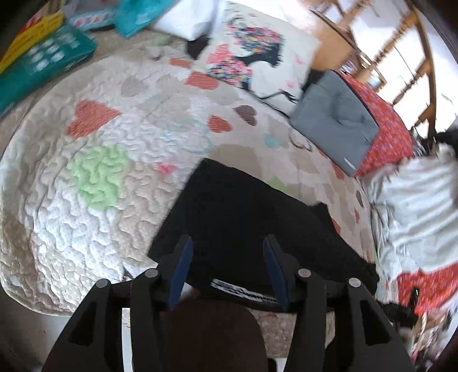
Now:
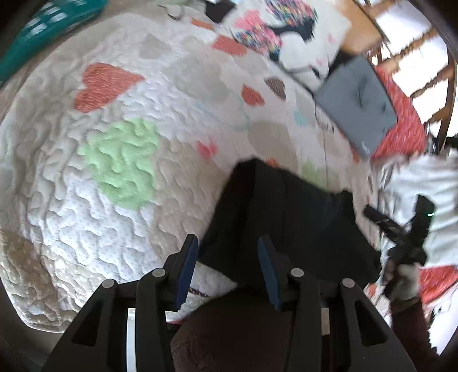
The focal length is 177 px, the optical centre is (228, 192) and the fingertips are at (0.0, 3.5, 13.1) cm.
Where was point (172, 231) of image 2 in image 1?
[128, 230]
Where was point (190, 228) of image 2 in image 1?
[143, 229]
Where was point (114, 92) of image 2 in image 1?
[98, 124]
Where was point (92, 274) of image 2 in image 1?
[65, 260]
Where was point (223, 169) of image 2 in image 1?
[178, 185]
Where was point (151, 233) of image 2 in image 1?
[112, 230]
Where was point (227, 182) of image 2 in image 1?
[179, 195]
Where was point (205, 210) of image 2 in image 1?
[157, 216]
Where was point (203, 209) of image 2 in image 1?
[156, 215]
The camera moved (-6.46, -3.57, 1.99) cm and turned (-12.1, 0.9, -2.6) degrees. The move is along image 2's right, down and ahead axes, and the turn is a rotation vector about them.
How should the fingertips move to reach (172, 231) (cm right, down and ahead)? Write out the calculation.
Same point in image 1: (128, 230)
Lens distortion: too large to triangulate
Estimated depth: about 15.9 cm
Right of the camera: about -5.3 cm
Down from the camera: about 3.7 cm
Offset = (right, down, depth) - fingertips = (-5.3, 3.7, 15.9) - (0.0, 3.5, 13.1) = (-5.3, 0.2, 2.8) cm
Between the fingers? no
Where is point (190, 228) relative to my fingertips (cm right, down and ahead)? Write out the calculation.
Same point in image 1: (143, 229)
Lens distortion: too large to triangulate
Estimated depth: about 16.8 cm
Right of the camera = (x - centre x) * depth / focal length = (190 - 228) * 16.8 / 177 = -3.6 cm
Down from the camera = (y - centre y) * depth / focal length = (228 - 192) * 16.8 / 177 = 3.4 cm
Offset = (right, down, depth) - fingertips = (-3.6, 3.4, 16.8) - (0.0, 3.5, 13.1) = (-3.6, -0.1, 3.7) cm
Between the fingers? no
